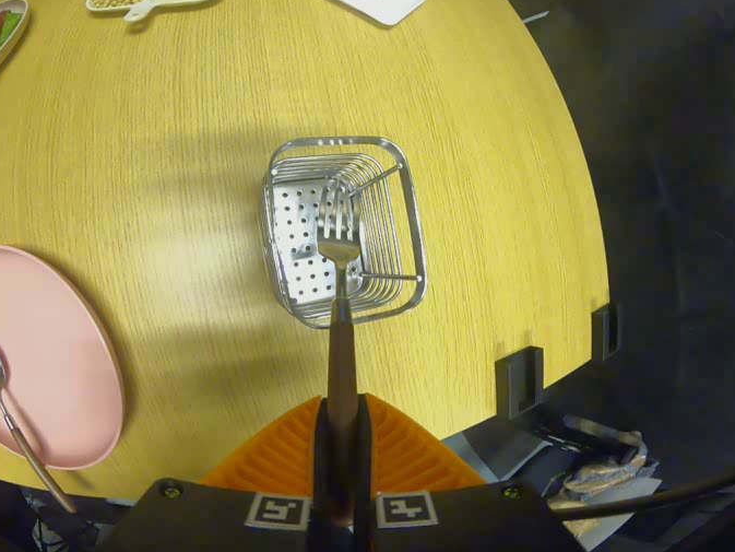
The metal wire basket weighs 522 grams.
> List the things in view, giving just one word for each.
Fork, basket, table, plate, gripper
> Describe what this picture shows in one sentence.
A gripper with orange fingers holds a fork with a dark handle over a metal wire basket on a wooden table, with a pink plate off to the left.
> Along the viewing direction, how far away is pixel (343, 14)? Answer in centimeters. Format: JSON
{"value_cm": 29.6}
> Quick sanity check: the oak-coloured table at (187, 127) more than 42 cm out from the camera? Format: JSON
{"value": false}
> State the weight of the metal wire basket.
522 grams
